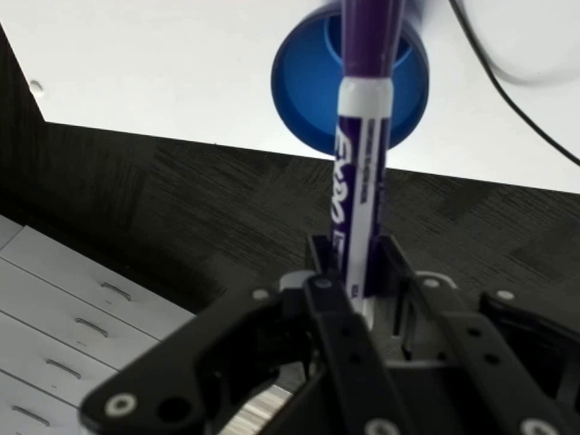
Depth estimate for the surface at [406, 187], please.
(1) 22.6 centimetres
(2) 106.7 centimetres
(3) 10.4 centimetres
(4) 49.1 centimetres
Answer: (2) 106.7 centimetres
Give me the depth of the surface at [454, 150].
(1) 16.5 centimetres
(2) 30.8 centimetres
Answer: (2) 30.8 centimetres
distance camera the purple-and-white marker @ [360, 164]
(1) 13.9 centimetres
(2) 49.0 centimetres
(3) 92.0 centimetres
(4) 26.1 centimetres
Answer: (1) 13.9 centimetres
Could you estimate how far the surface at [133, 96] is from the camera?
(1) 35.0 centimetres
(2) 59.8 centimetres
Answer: (1) 35.0 centimetres
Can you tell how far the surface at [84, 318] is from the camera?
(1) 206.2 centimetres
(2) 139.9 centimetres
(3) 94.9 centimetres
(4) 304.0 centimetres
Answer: (2) 139.9 centimetres
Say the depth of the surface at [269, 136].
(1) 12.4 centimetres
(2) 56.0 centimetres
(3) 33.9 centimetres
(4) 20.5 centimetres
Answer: (3) 33.9 centimetres
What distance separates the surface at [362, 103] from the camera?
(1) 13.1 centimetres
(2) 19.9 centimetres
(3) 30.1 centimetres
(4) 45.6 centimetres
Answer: (1) 13.1 centimetres
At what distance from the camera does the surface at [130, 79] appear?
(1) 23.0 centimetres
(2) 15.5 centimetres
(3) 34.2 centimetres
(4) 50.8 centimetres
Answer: (3) 34.2 centimetres
